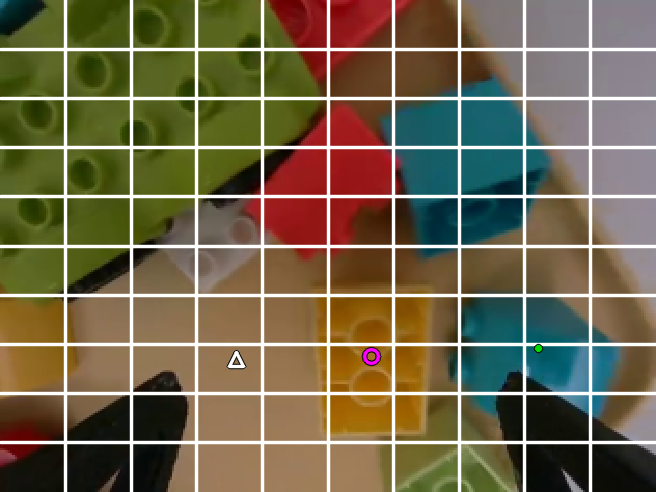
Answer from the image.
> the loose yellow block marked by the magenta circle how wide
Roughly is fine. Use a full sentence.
The real width of the loose yellow block marked by the magenta circle is roughly 0.03 metres.
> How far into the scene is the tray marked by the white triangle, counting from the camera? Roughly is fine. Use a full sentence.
From the look of it, the tray marked by the white triangle is 0.14 metres from the camera.
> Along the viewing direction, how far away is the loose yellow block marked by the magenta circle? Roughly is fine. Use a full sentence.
The camera's distance to the loose yellow block marked by the magenta circle comes out to 0.11 metres.
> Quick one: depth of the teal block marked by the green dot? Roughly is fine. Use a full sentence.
The teal block marked by the green dot has a depth from the camera of 0.11 metres.
